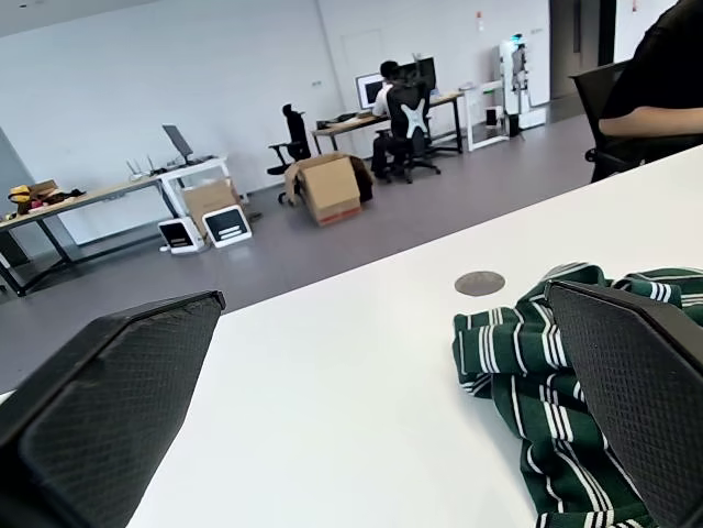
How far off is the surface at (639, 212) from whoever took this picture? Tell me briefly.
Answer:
Maybe 45.1 centimeters.
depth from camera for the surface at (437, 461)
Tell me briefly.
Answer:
Roughly 22.4 centimeters from the viewpoint.
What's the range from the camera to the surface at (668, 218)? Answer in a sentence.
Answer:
That's 42.3 centimeters.
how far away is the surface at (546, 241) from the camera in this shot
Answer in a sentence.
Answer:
Its depth is about 44.3 centimeters.
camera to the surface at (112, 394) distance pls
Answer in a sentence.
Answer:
I'd estimate 5.7 centimeters.
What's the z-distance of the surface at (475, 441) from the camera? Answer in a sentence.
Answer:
The depth is 23.0 centimeters.
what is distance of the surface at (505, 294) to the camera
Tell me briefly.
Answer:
36.5 centimeters.
